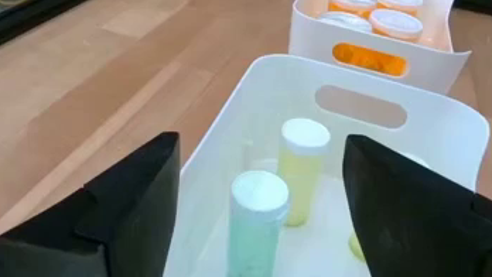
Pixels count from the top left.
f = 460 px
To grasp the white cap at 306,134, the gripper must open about 2.5 cm.
